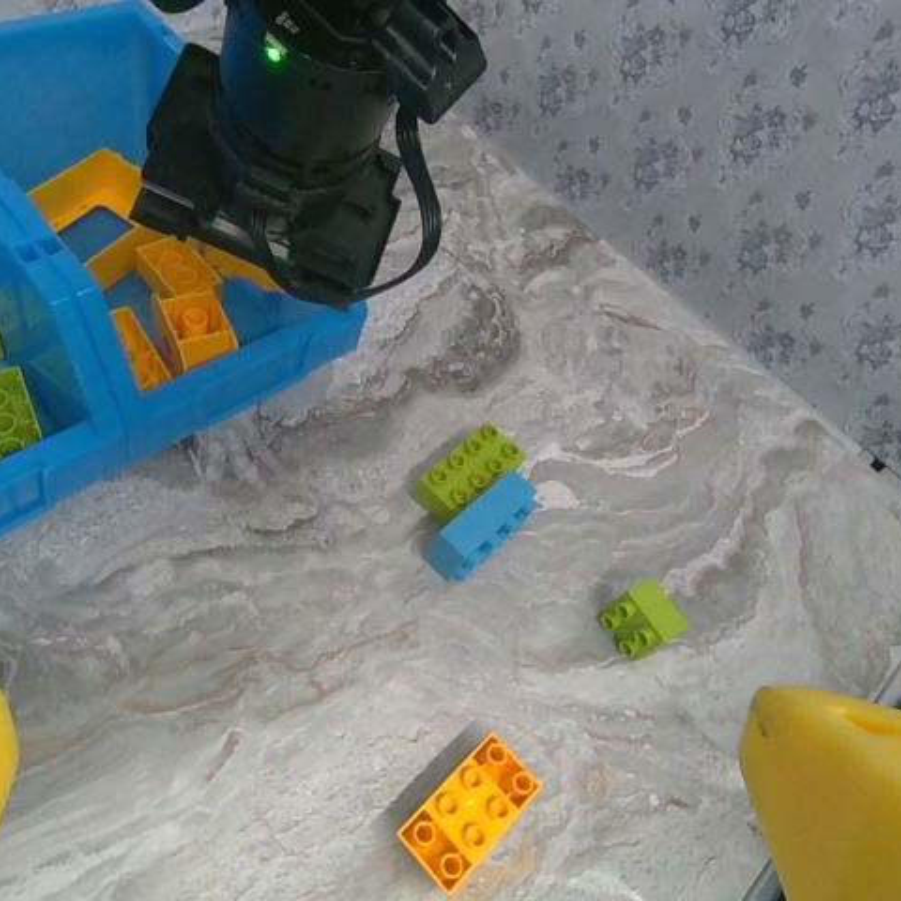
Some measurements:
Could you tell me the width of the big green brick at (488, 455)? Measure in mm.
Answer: 28 mm.
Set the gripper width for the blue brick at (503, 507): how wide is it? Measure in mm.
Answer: 25 mm.
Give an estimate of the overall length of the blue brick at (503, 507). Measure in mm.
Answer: 70 mm.
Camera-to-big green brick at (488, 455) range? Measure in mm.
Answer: 423 mm.
